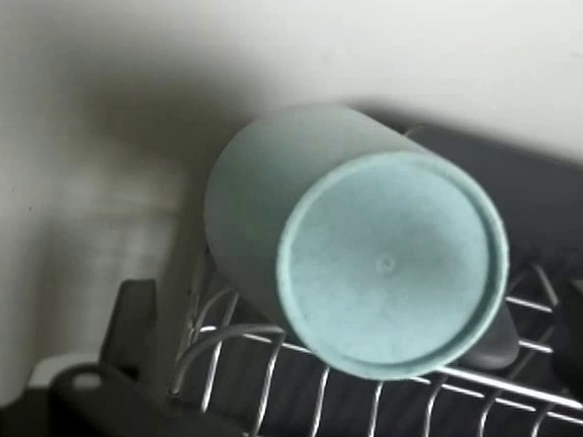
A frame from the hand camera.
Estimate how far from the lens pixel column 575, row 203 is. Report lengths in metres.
0.377 metres

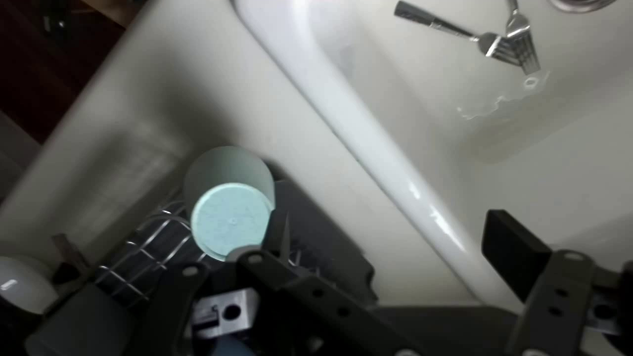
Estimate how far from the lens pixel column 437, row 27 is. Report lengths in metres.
0.496 metres

